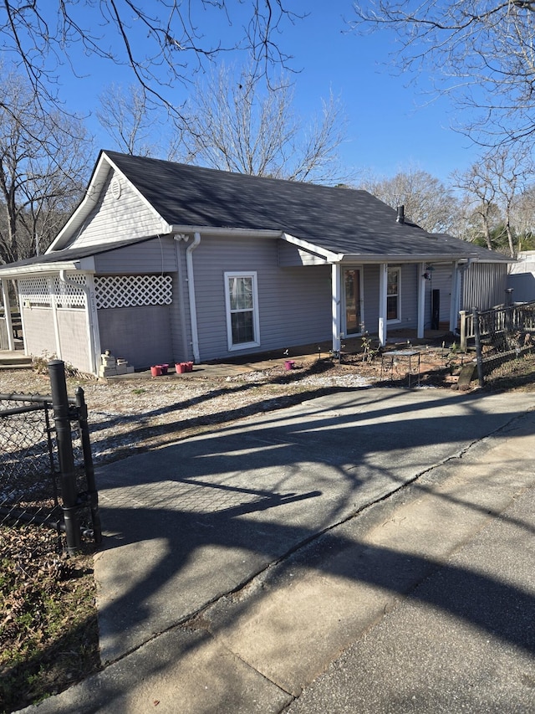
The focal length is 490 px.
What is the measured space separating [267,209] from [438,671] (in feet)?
42.0

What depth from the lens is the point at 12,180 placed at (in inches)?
898

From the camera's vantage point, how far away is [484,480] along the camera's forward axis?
433 cm

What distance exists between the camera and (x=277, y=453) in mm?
5359

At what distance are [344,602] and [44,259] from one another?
11.7m

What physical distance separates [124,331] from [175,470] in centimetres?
645

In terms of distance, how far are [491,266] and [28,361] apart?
1714 cm

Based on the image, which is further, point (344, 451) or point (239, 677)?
point (344, 451)

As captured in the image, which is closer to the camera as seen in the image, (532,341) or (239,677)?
(239,677)

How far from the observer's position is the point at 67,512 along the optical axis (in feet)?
10.6

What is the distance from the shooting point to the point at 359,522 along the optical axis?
367 cm

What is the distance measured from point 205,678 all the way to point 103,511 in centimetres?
215

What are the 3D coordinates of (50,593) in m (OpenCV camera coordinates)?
(-1.32, 1.43, 2.97)

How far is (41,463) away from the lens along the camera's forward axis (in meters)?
5.34

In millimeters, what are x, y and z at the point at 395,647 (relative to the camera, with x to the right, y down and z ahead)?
(624, 1412, 2375)

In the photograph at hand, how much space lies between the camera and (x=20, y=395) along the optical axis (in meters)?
3.38

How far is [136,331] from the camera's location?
10922 mm

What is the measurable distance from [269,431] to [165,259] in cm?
596

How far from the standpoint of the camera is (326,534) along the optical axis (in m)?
3.51

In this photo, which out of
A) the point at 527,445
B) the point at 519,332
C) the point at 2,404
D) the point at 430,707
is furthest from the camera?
the point at 519,332

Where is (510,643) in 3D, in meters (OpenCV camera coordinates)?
(1.18, 1.39, 2.38)

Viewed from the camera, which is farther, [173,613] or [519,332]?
[519,332]

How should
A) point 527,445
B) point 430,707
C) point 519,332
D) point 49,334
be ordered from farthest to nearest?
1. point 49,334
2. point 519,332
3. point 527,445
4. point 430,707
